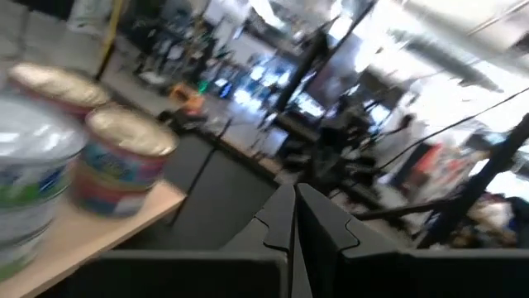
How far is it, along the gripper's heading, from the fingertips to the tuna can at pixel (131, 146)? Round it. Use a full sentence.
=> The gripper's remaining advance to be level with the tuna can at pixel (131, 146) is 0.13 m.
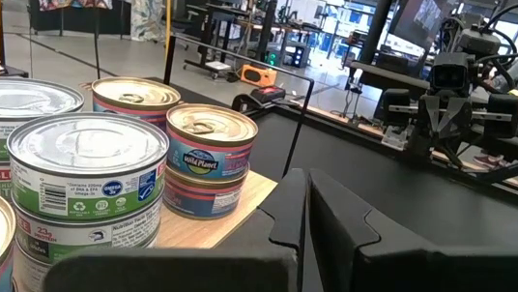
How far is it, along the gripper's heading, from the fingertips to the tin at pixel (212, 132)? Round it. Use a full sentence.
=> The gripper's remaining advance to be level with the tin at pixel (212, 132) is 0.16 m.
